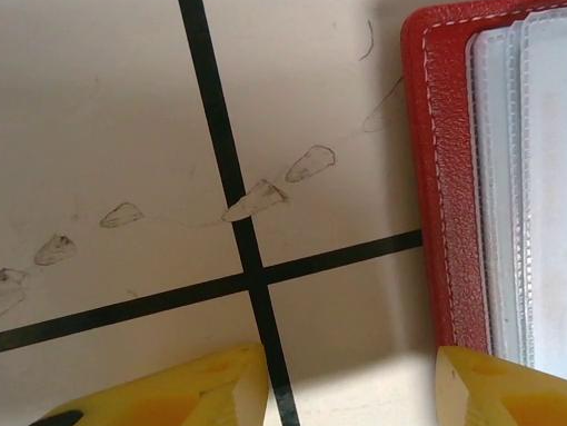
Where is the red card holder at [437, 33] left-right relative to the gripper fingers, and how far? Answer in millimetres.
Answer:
Right by 15 mm.
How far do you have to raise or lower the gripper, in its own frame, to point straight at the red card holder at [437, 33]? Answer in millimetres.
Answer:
Up by 65 mm.
